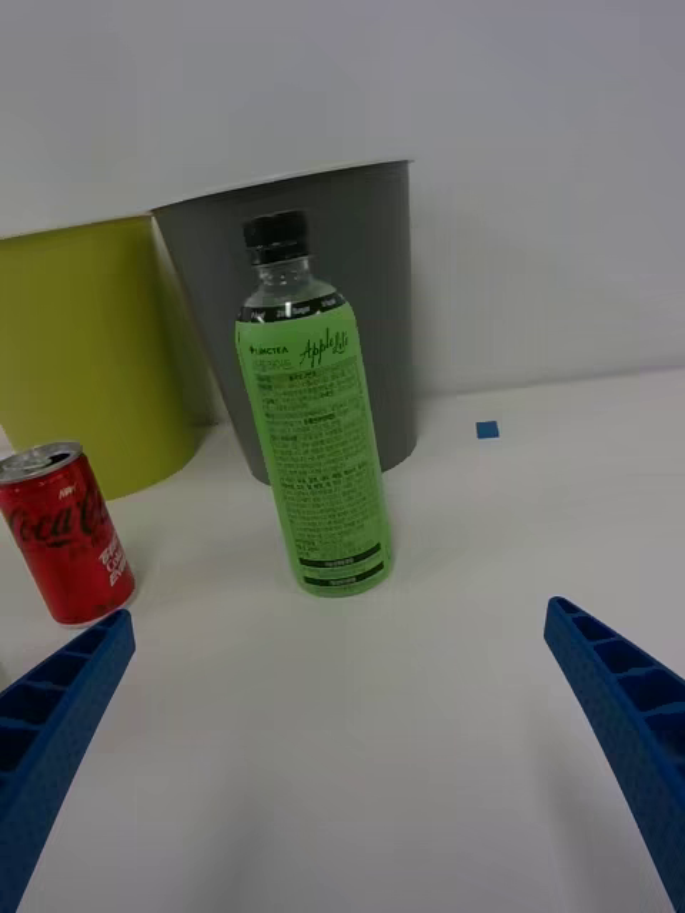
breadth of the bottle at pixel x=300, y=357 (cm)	6
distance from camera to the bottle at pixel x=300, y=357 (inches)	10
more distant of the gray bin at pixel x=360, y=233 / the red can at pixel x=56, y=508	gray bin
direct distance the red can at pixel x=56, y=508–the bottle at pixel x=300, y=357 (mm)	164
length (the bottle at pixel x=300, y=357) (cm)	21
